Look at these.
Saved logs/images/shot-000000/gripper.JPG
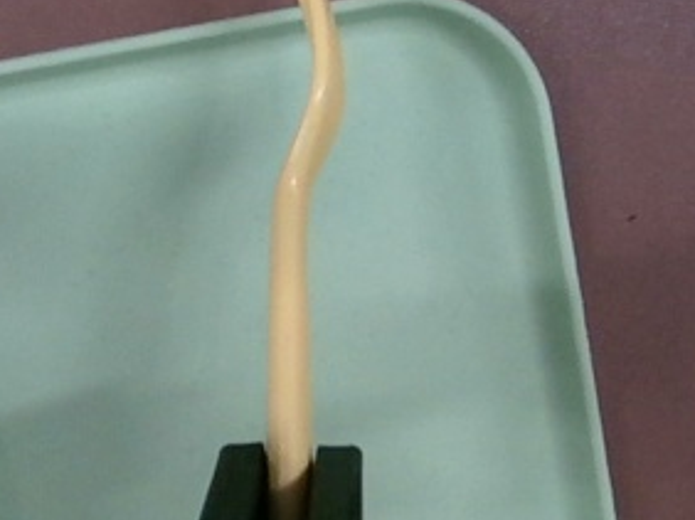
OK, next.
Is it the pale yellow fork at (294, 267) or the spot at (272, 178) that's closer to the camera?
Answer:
The pale yellow fork at (294, 267), by the look of it.
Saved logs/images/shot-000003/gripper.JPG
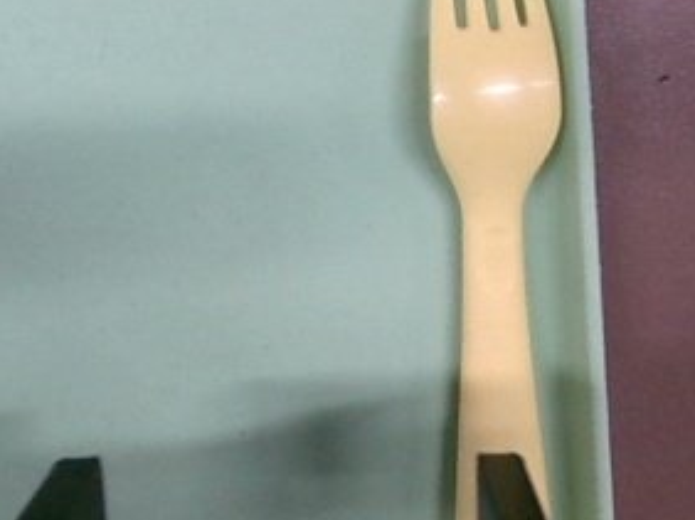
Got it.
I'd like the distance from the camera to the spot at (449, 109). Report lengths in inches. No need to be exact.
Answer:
I'd say 7 inches.
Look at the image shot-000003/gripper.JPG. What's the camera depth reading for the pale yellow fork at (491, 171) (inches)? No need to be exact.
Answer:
The camera is 7 inches from the pale yellow fork at (491, 171).
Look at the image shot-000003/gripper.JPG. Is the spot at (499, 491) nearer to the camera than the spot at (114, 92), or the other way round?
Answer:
That would be the spot at (499, 491).
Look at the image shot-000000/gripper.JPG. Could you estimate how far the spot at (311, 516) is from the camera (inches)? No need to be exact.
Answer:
I'd estimate 6 inches.
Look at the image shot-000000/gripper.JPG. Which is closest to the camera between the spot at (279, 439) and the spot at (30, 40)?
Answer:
Looks like the spot at (279, 439).
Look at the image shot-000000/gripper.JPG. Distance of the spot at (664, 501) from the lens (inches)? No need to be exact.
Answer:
About 10 inches.
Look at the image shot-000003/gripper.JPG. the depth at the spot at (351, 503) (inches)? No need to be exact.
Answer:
That's 8 inches.
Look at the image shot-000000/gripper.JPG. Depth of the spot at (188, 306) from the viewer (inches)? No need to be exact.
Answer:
I'd say 9 inches.
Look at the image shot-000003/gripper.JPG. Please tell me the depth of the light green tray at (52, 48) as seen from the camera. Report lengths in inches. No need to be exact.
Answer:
Maybe 7 inches.
